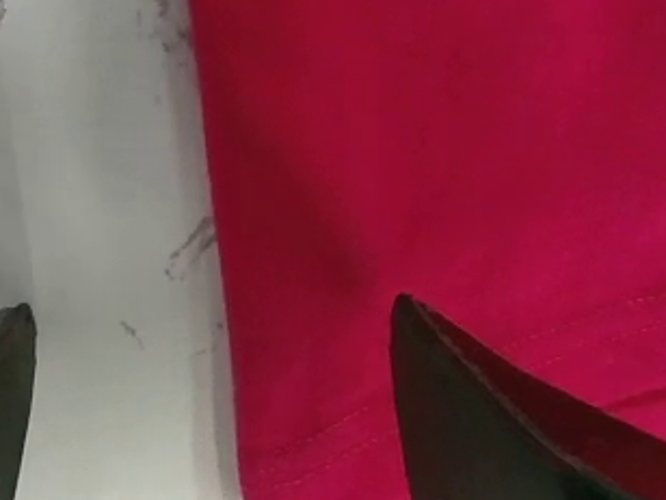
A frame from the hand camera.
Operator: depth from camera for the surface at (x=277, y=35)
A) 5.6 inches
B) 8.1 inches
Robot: A
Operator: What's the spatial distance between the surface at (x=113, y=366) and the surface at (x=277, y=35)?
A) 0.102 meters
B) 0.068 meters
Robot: B
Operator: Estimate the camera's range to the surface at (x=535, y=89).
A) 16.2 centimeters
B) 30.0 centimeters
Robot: A
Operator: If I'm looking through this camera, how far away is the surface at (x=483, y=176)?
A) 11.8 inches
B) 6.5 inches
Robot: B
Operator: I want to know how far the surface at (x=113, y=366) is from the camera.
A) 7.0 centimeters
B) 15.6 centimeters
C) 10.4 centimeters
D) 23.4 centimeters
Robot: B
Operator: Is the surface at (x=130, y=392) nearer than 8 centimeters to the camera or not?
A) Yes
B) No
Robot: B
